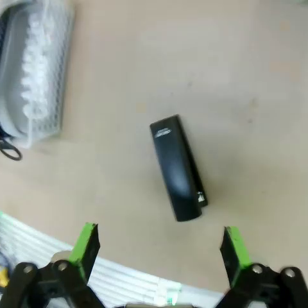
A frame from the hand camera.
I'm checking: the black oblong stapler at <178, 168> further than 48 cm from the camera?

no

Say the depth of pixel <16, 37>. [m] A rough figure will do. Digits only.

0.23

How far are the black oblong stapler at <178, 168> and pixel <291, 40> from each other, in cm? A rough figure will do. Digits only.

21

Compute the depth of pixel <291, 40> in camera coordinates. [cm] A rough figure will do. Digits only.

22

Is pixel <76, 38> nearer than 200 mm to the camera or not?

no

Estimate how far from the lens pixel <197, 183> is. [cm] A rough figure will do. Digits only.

28

